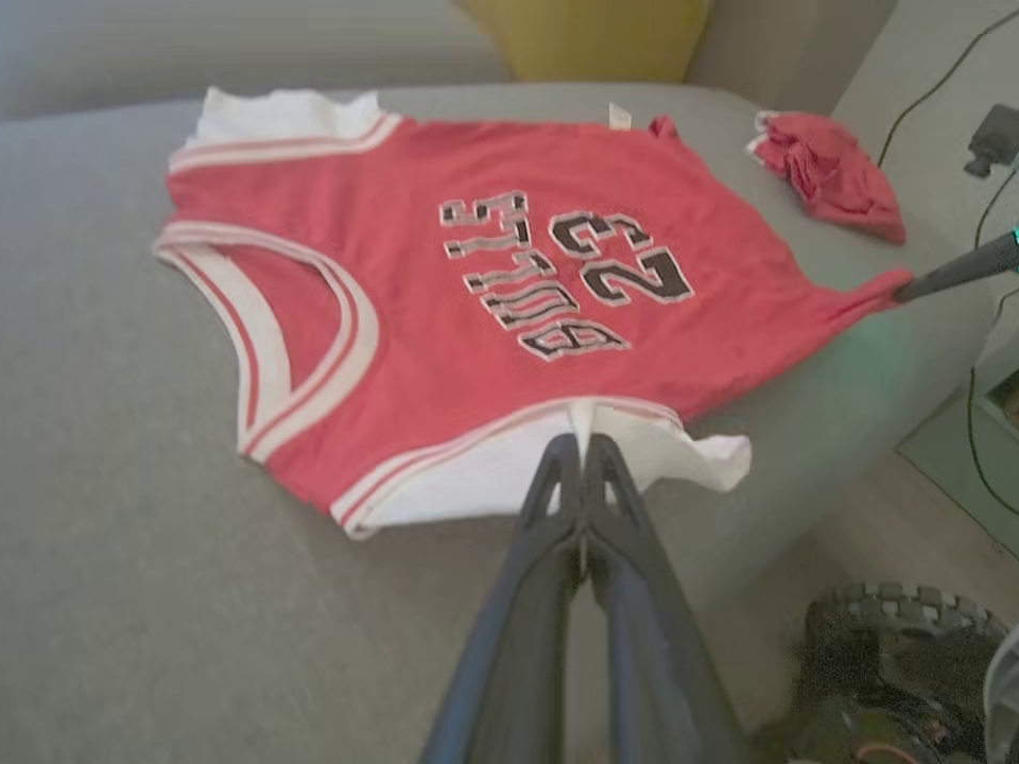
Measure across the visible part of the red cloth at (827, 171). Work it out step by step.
Real span ~ 19.0 cm
Edge pixels: (775, 113), (892, 242)
Apparent span = sqrt((892 - 775)**2 + (242 - 113)**2) = 174 px
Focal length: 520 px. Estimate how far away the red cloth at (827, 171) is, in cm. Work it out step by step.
Distance from the camera = focal length * real span / apparent span = 520 * 19.0 / 174 = 56.8 cm
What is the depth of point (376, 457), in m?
0.222
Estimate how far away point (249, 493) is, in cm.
21.7
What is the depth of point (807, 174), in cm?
51.2
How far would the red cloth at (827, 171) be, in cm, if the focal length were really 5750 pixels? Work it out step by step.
Distance from the camera = focal length * real span / apparent span = 5750 * 19.0 / 174 = 627.9 cm
